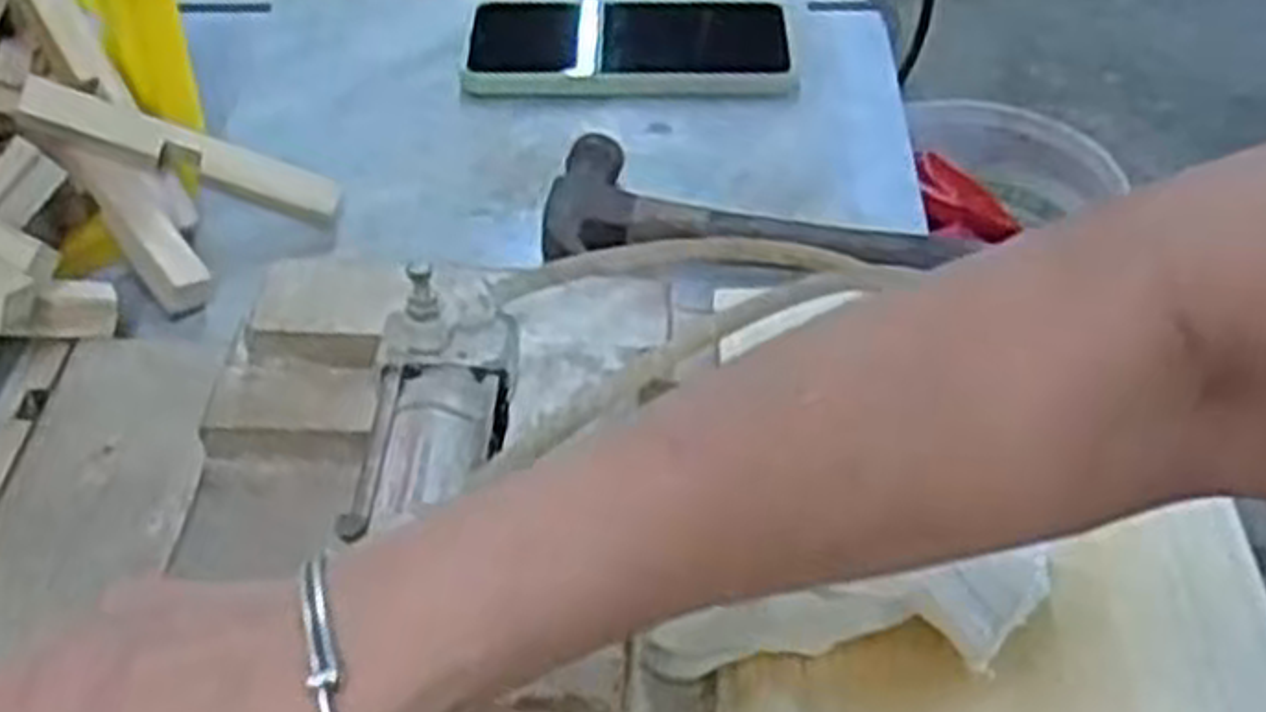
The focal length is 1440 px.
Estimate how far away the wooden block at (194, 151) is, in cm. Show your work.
Edges: (17, 102), (340, 208)
Physical size: about 14.9 cm
Size in the image = sqrt((340 - 17)^2 + (208 - 102)^2) = 340 px
Distance from the camera = focal length * physical size / size in the image = 1440 * 14.9 / 340 = 63.1 cm
